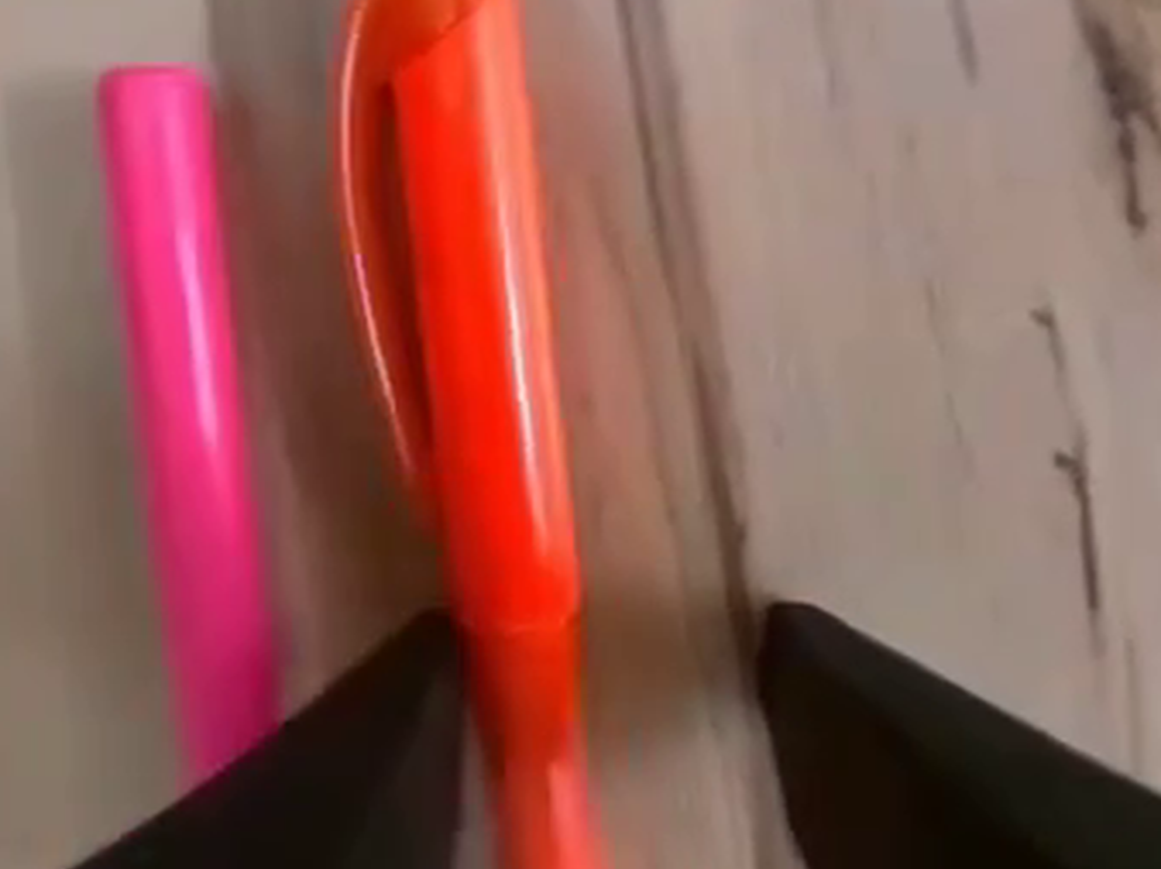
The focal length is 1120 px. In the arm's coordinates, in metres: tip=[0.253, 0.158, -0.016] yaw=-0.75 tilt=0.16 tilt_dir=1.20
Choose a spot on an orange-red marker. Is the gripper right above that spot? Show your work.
Orange-red marker: pixel (479, 324)
Spot straight below the gripper: (635, 650)
Gap right in the picture ≈ -0.013 m
Gap up in the picture ≈ 0.033 m
Picture right, in the arm's axes = (cos(yaw), sin(yaw)) = (cos(-0.75), sin(-0.75)) = (0.732, -0.682)
Picture up, in the arm's axes = (-sin(yaw), cos(yaw)) = (0.682, 0.732)
Move = gap right × picture right + gap up × picture up = -0.013 × (0.732, -0.682) + 0.033 × (0.682, 0.732) = (0.013, 0.033) m
New position = tip + move = (0.253, 0.158) + (0.013, 0.033) = (0.266, 0.191) m
Length of the move = √(0.013² + 0.033²) = 0.035 m
Lined up (within 0.02 m)? 0.035 ≥ 0.02, so no
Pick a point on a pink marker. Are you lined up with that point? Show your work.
Pink marker: pixel (194, 389)
Spot straight below the gripper: (635, 650)
Gap right in the picture ≈ -0.035 m
Gap up in the picture ≈ 0.027 m
Picture right, in the arm's axes = (cos(yaw), sin(yaw)) = (cos(-0.75), sin(-0.75)) = (0.732, -0.682)
Picture up, in the arm's axes = (-sin(yaw), cos(yaw)) = (0.682, 0.732)
Move = gap right × picture right + gap up × picture up = -0.035 × (0.732, -0.682) + 0.027 × (0.682, 0.732) = (-0.007, 0.044) m
New position = tip + move = (0.253, 0.158) + (-0.007, 0.044) = (0.246, 0.202) m
Length of the move = √((-0.007)² + 0.044²) = 0.045 m
Lined up (within 0.02 m)? 0.045 ≥ 0.02, so no
